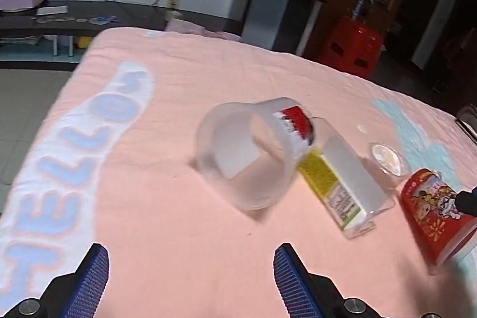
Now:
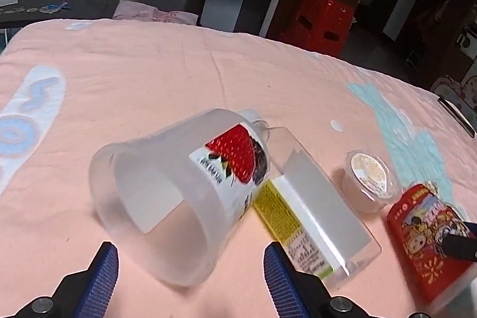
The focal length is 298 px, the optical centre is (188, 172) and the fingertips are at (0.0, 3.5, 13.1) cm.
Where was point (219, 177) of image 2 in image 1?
[290, 129]
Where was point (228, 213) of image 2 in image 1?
[294, 157]
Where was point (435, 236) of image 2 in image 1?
[437, 203]
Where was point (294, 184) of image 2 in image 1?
[331, 159]
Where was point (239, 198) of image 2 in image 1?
[301, 149]
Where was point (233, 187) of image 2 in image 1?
[299, 138]
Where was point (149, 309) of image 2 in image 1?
[232, 228]
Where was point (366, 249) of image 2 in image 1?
[385, 204]
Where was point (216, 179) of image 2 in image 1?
[289, 130]
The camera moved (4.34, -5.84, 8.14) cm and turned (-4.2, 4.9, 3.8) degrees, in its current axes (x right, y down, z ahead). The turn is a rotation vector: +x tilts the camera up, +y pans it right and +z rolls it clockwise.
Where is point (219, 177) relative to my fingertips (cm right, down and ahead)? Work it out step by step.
Same point in image 1: (290, 129)
Lens distortion: small
With the camera's turn undone = (290, 129) rotated by (4.2, -4.9, -3.8) degrees = (260, 102)
Disparity in y = 102 - 177 = -75 px
Pixels from centre = 102 - 172 = -70 px
Depth = (focal length · move down - pixels from centre · move ahead) / disparity = (298 · (-5.84) - (-70) · 8.14) / (-75) = (-1740.32 - (-569.8)) / (-75) = -1170.52 / (-75) = 15.6 cm
Right of the camera = (x - centre x) · depth / focal length = (219 - 188) · 15.6 / 298 = 1.6 cm
Down from the camera = (y - centre y) · depth / focal length = (177 - 172) · 15.6 / 298 = 0.3 cm
From the fingertips = (right, down, depth) - fingertips = (1.6, 0.3, 15.6) - (0.0, 3.5, 13.1) = (1.6, -3.2, 2.5) cm
Is that point where the fingertips would close? no
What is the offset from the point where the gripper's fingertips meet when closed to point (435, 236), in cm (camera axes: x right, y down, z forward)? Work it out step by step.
Same point in image 1: (437, 203)
Lens distortion: too large to triangulate
Depth ≈ 19.2 cm
Right of the camera ≈ 21.9 cm
Down from the camera ≈ 5.6 cm
From the fingertips = (right, down, depth) - fingertips = (21.9, 5.6, 19.2) - (0.0, 3.5, 13.1) = (21.9, 2.1, 6.1) cm
Is that point where the fingertips would close? no
